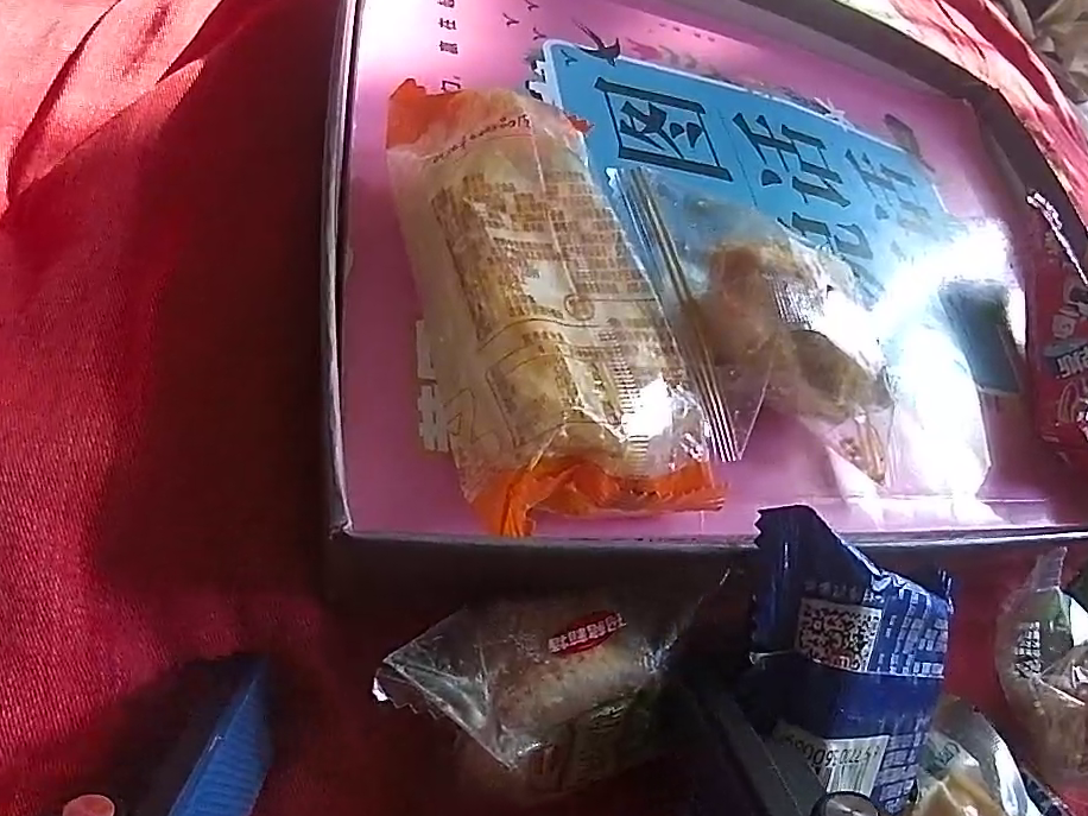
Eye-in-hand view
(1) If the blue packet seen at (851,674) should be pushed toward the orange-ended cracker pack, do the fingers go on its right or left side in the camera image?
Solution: Right.
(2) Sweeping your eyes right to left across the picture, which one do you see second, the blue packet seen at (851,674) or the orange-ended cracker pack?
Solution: The orange-ended cracker pack.
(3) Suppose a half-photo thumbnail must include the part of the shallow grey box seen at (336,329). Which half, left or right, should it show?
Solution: Left.
